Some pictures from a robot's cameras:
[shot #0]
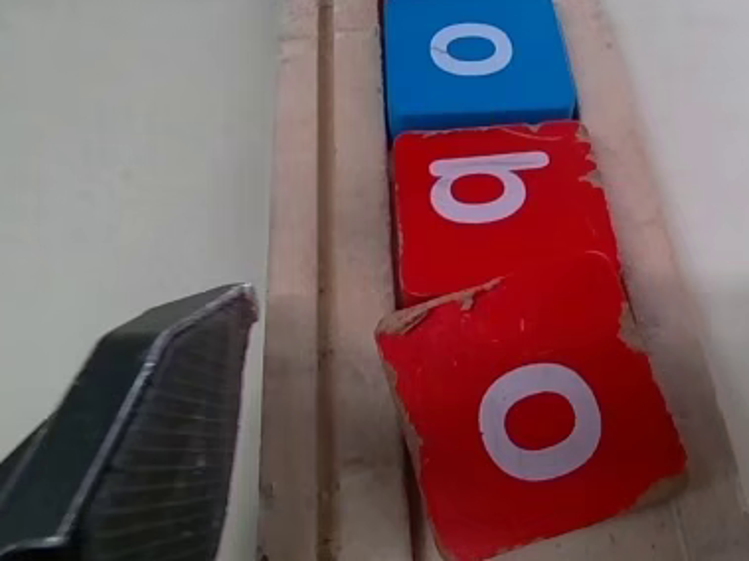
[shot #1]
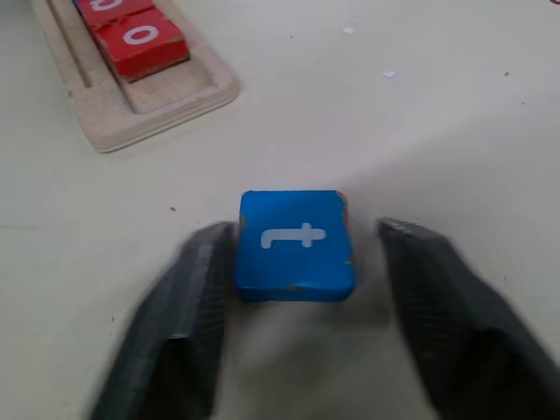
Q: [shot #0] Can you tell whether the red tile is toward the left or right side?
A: Right
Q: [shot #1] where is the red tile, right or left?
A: Left
